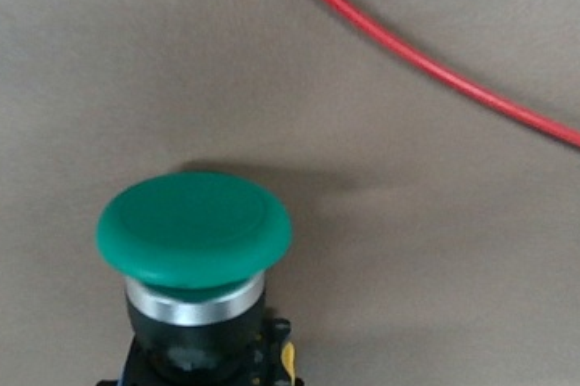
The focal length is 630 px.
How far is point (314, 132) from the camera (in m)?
0.136
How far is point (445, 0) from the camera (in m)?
0.121
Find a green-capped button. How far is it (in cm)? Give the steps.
Pixel: (181, 229)
Endpoints: (97, 230), (290, 230)
Size in pixels = 290 - 97 = 193 px
Physical size ≈ 3.9 cm
Distance = focal length × physical size / size in pixels = 630 × 3.9 / 193 = 12.7 cm
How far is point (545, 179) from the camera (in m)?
0.134
